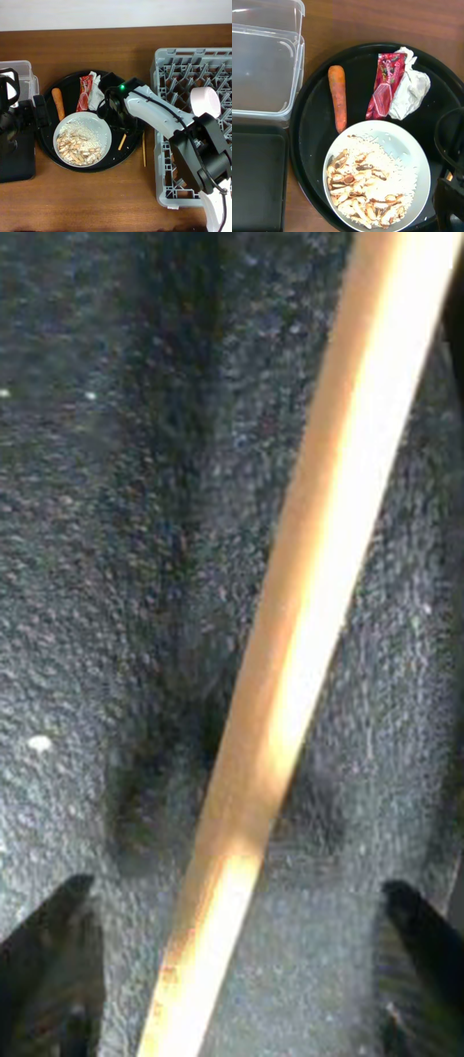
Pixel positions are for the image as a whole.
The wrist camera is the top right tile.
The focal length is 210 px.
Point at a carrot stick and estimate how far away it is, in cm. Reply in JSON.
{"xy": [337, 97], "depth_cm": 37.3}
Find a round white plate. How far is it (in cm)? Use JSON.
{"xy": [413, 152], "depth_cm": 37.6}
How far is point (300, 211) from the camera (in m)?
0.35
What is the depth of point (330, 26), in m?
0.43
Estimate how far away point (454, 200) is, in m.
0.08
